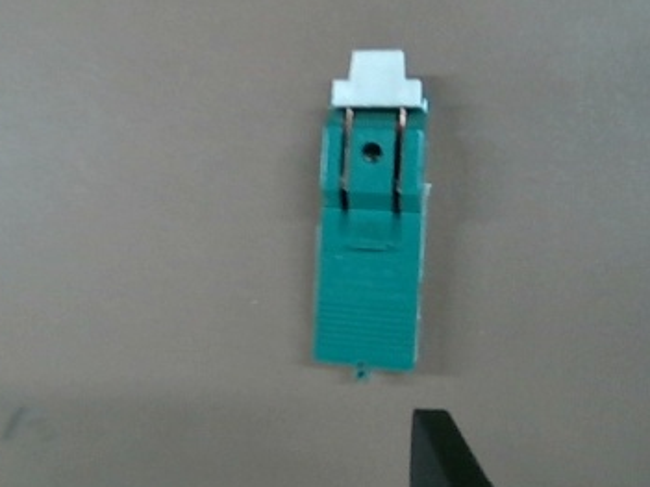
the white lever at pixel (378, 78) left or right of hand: right
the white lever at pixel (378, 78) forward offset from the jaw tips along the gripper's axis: 15.5 centimeters
